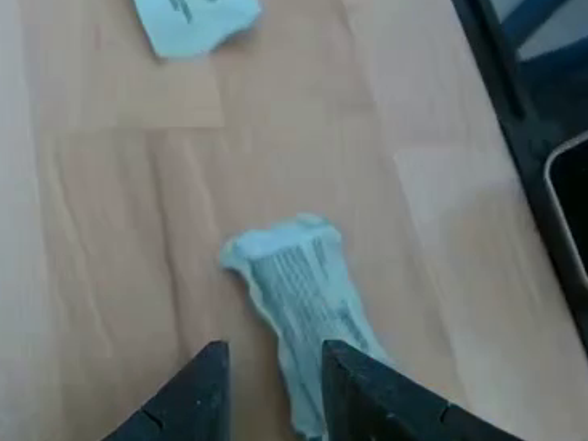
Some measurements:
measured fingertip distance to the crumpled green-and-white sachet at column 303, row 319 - 11 millimeters
